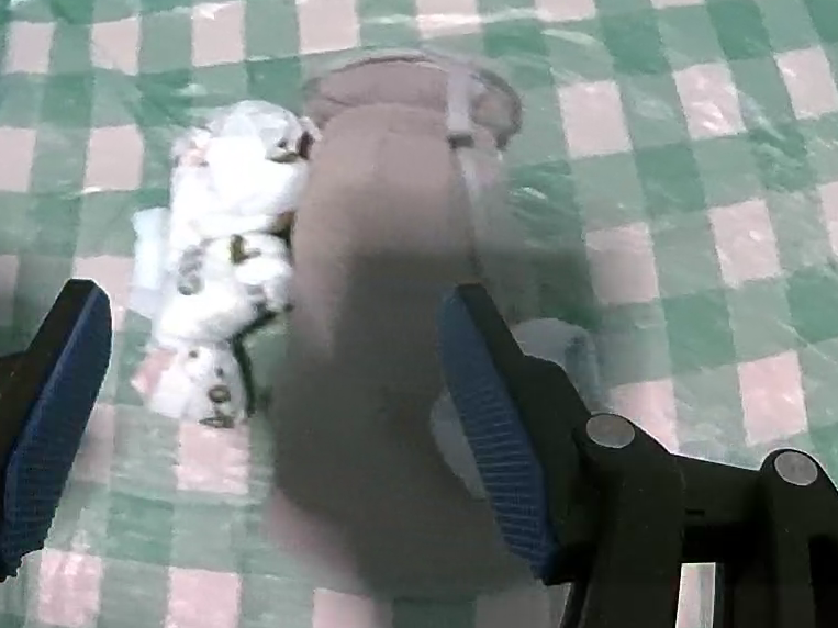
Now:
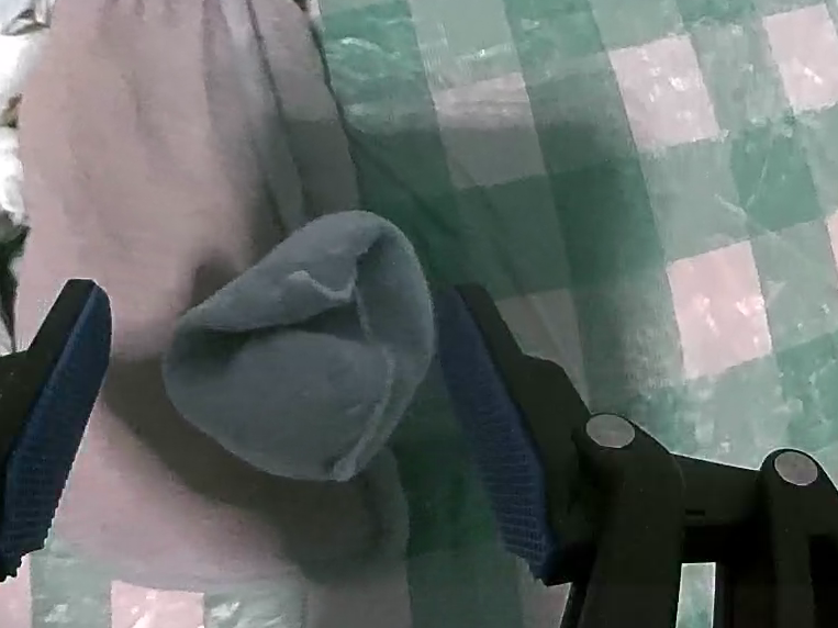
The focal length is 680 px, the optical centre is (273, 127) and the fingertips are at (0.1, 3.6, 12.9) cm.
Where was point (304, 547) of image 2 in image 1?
[484, 558]
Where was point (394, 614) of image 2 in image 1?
[535, 612]
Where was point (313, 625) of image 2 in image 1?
[477, 623]
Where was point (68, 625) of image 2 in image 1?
out of view
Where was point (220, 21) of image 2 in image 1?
[459, 177]
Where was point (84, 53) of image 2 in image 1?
[361, 191]
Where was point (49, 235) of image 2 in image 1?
[322, 324]
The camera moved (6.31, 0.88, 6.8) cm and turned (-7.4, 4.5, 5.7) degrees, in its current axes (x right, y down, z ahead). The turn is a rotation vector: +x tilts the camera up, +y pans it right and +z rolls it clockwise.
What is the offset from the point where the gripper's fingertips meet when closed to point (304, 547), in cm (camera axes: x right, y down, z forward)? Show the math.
In image 1: (484, 558)
Lens distortion: too large to triangulate
Depth ≈ 14.8 cm
Right of the camera ≈ 0.8 cm
Down from the camera ≈ 10.6 cm
Offset = (right, down, depth) - fingertips = (0.8, 10.6, 14.8) - (0.1, 3.6, 12.9) = (0.7, 7.0, 1.9) cm
Is that point where the fingertips would close? no
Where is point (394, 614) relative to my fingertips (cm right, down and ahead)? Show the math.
In image 1: (535, 612)
Lens distortion: too large to triangulate
Depth ≈ 14.4 cm
Right of the camera ≈ 3.2 cm
Down from the camera ≈ 12.9 cm
Offset = (right, down, depth) - fingertips = (3.2, 12.9, 14.4) - (0.1, 3.6, 12.9) = (3.1, 9.3, 1.5) cm
Is that point where the fingertips would close? no
